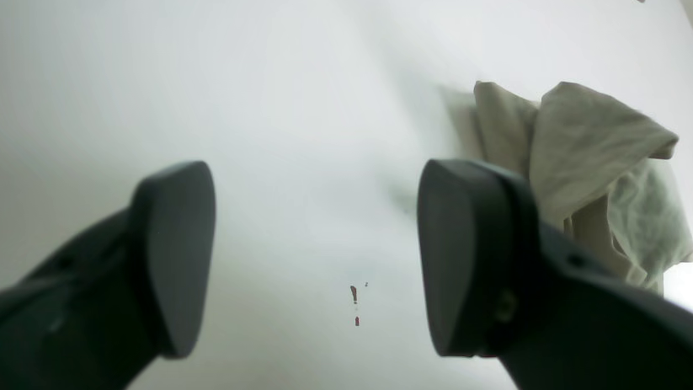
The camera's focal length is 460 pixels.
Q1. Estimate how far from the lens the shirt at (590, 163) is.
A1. 0.346 m

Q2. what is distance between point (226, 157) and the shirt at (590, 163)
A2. 0.264 m

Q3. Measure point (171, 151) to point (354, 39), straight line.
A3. 0.176 m

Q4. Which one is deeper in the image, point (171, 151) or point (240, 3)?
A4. point (240, 3)

